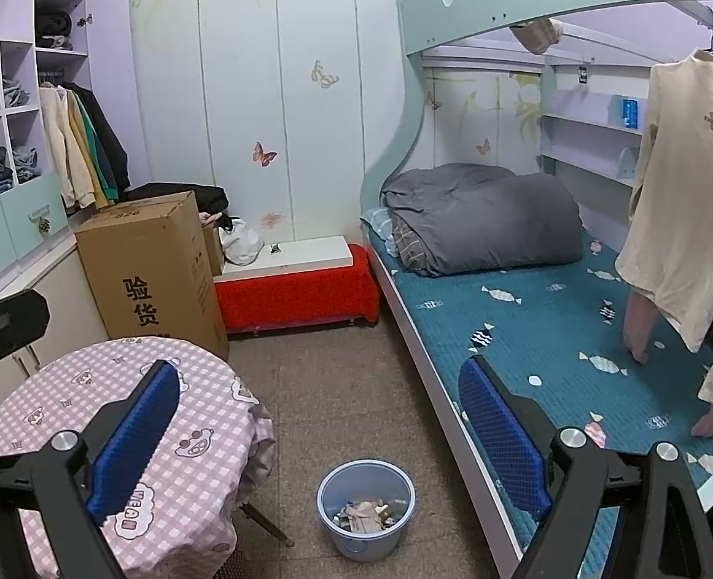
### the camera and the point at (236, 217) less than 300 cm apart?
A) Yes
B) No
A

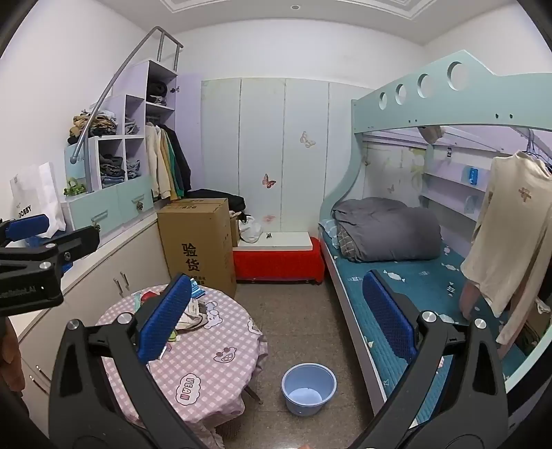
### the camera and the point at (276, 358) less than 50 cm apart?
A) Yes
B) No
B

